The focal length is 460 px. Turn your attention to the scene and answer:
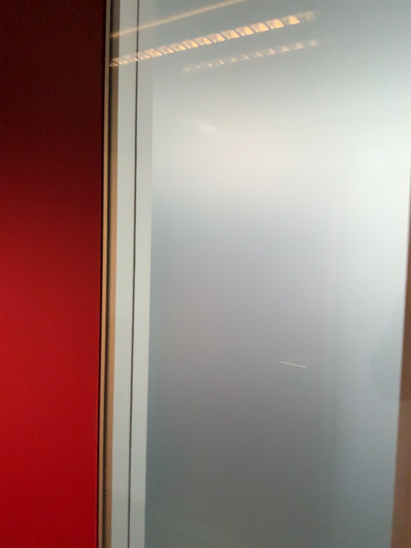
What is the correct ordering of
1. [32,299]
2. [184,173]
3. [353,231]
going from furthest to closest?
[32,299], [184,173], [353,231]

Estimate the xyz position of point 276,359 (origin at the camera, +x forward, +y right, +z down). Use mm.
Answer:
(688, 108, 138)

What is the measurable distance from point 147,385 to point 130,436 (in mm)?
91

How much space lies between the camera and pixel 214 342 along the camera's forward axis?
0.74 m

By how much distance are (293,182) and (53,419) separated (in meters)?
0.57

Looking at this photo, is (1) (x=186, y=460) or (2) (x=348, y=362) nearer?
(2) (x=348, y=362)

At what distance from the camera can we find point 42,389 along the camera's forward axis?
2.67ft

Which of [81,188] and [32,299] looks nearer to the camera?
[81,188]

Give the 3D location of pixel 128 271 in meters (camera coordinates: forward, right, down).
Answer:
(0.75, -0.13, 0.01)

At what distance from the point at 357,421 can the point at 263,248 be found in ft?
0.91

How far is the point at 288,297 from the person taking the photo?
0.68 m

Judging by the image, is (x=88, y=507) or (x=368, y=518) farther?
(x=88, y=507)

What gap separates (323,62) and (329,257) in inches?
10.7

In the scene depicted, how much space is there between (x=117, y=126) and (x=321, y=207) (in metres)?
0.34

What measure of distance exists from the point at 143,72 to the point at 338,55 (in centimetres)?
32

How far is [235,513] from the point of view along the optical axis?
2.40 feet

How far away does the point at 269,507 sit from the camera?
0.70 meters

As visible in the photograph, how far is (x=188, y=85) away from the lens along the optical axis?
2.47 ft

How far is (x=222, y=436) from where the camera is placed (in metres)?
0.74

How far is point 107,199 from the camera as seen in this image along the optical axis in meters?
0.72

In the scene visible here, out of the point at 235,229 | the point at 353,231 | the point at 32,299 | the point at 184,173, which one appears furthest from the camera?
the point at 32,299

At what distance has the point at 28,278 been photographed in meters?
0.83

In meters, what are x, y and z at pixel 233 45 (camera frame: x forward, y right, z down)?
(0.71, 0.04, -0.35)
